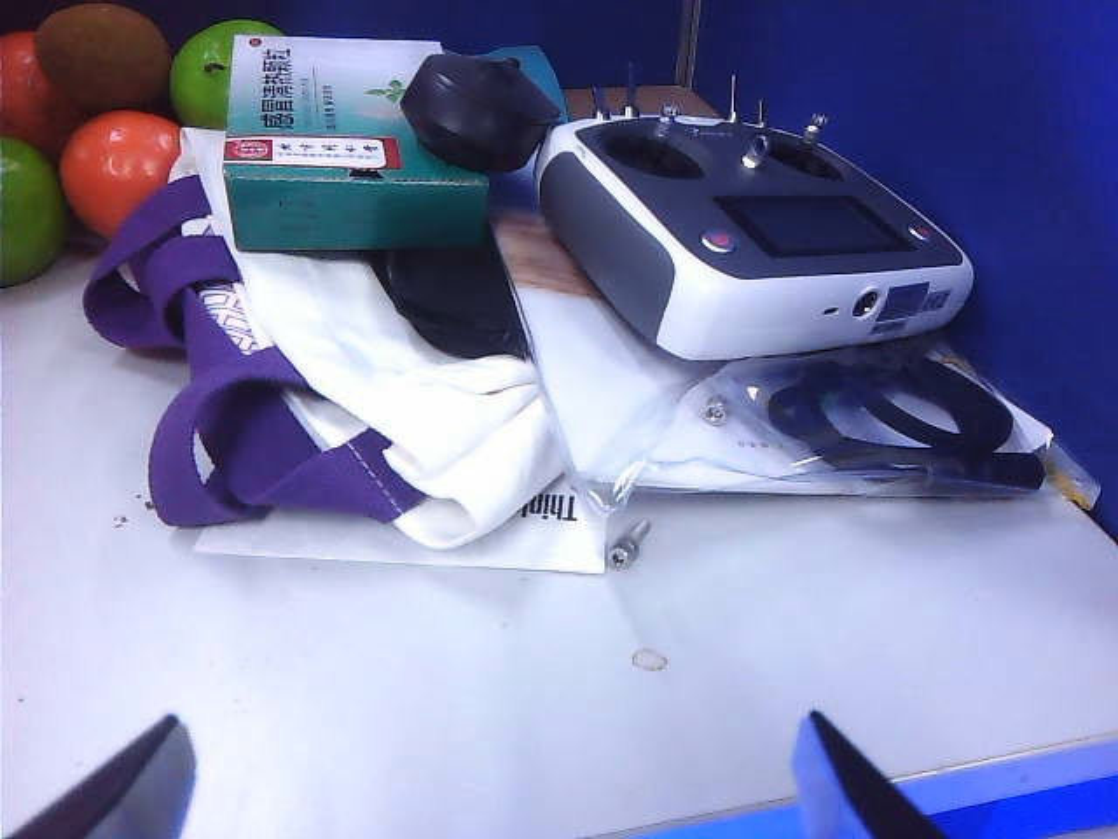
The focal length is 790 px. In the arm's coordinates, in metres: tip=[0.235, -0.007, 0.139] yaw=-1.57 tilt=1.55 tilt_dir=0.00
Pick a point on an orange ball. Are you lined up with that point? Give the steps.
Orange ball: pixel (117, 158)
Spot straight below the gripper: below the picture
Gap right in the picture ≈ -0.241 m
Gap up in the picture ≈ 0.366 m
Picture right, in the arm's axes = (cos(yaw), sin(yaw)) = (cos(-1.57), sin(-1.57)) = (0.001, -1.000)
Picture up, in the arm's axes = (-sin(yaw), cos(yaw)) = (1.000, 0.001)
Move = gap right × picture right + gap up × picture up = -0.241 × (0.001, -1.000) + 0.366 × (1.000, 0.001) = (0.366, 0.241) m
Target = tip + move = (0.235, -0.007) + (0.366, 0.241) = (0.601, 0.234) m
Distance to move = √(0.366² + 0.241²) = 0.438 m
Lined up (within 0.02 m)? 0.438 ≥ 0.02, so no
